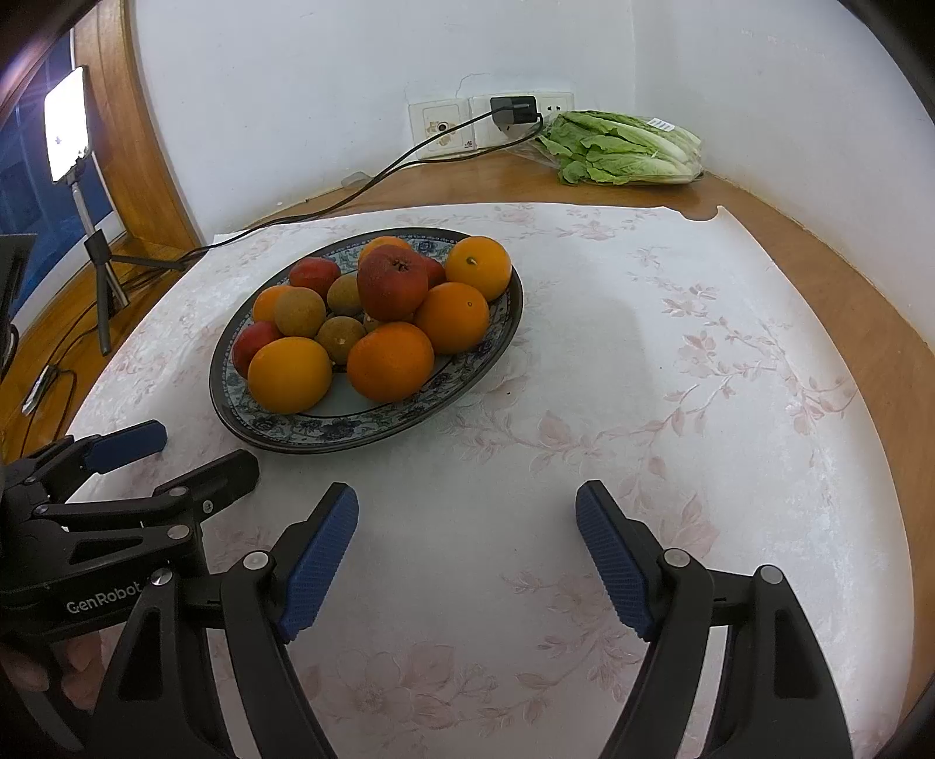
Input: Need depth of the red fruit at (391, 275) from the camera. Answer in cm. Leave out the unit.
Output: 13
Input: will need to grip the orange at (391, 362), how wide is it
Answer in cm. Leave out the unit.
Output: 4
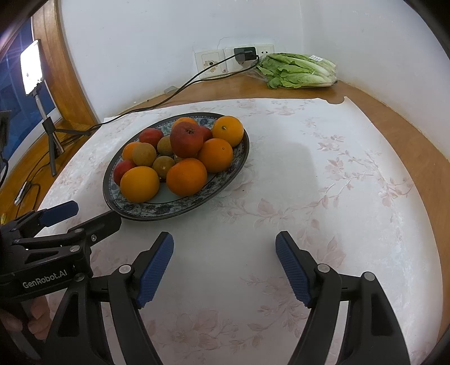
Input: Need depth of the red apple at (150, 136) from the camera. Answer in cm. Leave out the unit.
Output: 19
